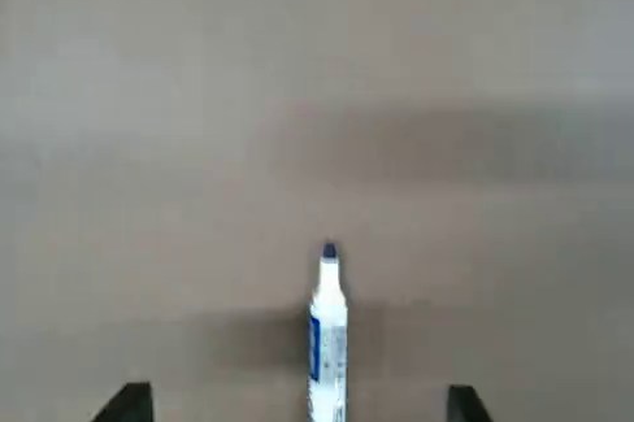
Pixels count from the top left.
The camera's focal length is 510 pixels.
- hand-frame displacement to the marker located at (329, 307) (meters; count right and down and forward as positive): [+0.007, -0.011, +0.057]
